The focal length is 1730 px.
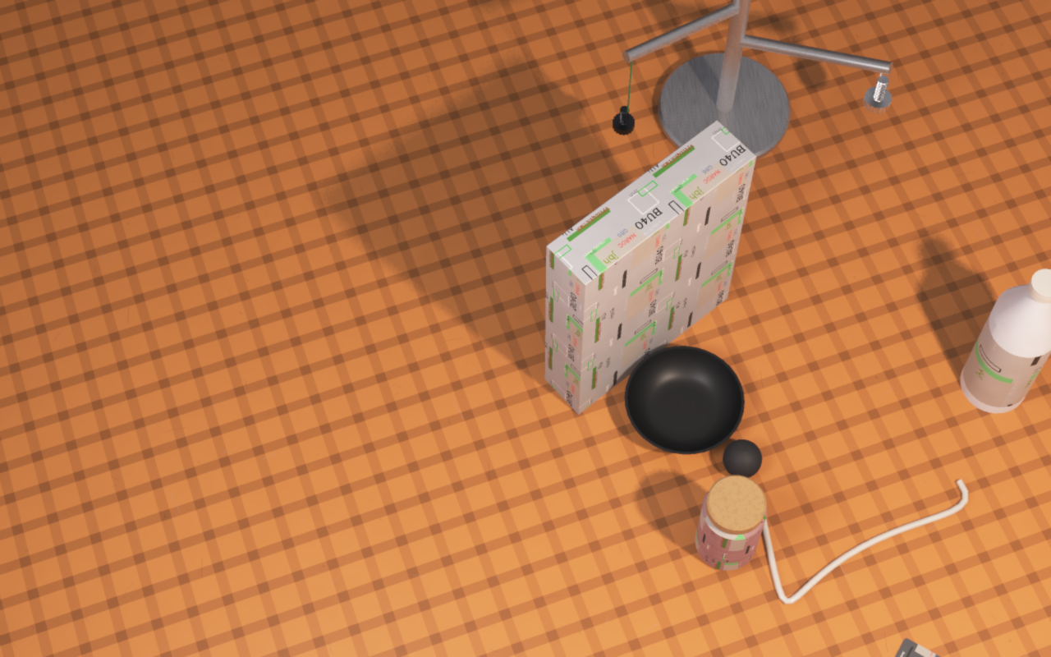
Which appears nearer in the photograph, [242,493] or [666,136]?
[242,493]

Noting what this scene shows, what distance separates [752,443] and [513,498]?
0.25 meters

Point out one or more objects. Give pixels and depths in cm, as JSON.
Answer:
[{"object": "bowl", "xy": [684, 400], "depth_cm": 180.2}]

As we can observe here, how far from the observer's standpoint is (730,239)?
5.679 feet

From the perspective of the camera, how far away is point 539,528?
174.2 cm

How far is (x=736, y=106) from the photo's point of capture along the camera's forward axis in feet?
6.43

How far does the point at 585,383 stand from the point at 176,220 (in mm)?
507

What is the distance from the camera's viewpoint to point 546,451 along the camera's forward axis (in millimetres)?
1780

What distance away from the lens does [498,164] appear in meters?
1.94

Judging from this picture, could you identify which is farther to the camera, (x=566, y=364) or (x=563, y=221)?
(x=563, y=221)

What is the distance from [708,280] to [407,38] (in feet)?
1.64

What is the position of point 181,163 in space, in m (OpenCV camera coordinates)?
(-0.386, -0.186, 1.945)

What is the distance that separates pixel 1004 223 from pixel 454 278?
607 millimetres

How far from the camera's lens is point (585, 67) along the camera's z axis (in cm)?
200.2

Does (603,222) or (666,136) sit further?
(666,136)

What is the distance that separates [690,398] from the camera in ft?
5.91

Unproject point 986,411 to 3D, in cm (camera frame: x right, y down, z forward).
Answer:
(47.8, 8.6, 179.7)
